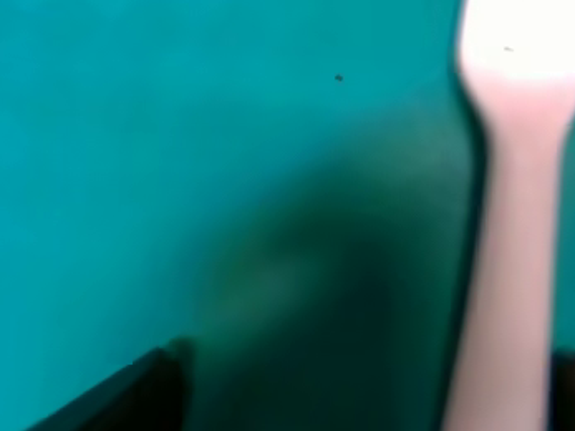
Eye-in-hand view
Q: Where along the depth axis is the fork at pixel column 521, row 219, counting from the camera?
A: Looks like 9.2 cm.
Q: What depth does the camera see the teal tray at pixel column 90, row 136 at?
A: The camera is 11.7 cm from the teal tray at pixel column 90, row 136.
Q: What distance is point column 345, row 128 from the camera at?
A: Somewhere near 10.8 cm.
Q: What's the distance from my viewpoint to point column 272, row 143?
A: I'd say 11.0 cm.
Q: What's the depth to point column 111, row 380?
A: Looks like 8.5 cm.
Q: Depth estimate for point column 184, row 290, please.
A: 11.1 cm.
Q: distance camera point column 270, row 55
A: Around 11.1 cm.
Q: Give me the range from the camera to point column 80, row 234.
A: 11.6 cm or so.
